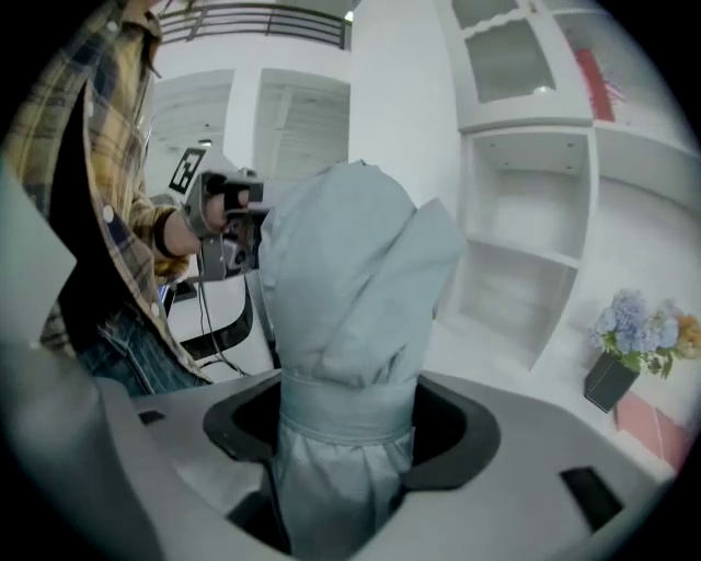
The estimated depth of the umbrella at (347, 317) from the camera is 6.4 centimeters.
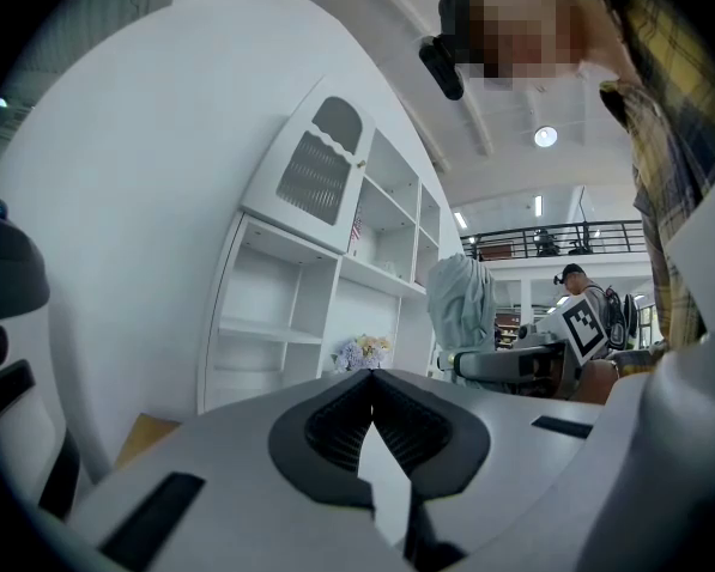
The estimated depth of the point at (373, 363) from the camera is 52.9 centimeters.
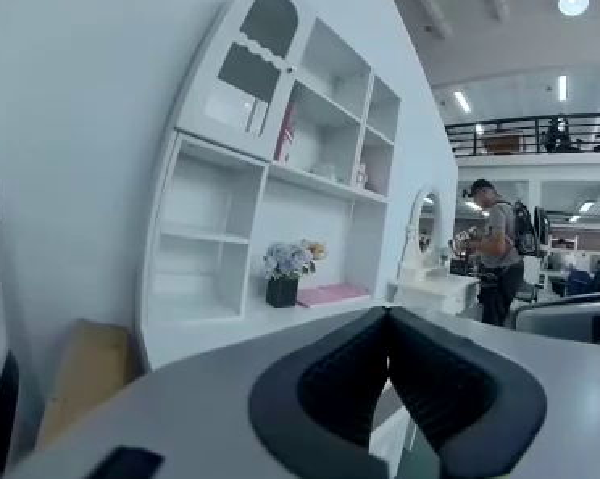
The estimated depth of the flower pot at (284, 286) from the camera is 96.5 centimeters.
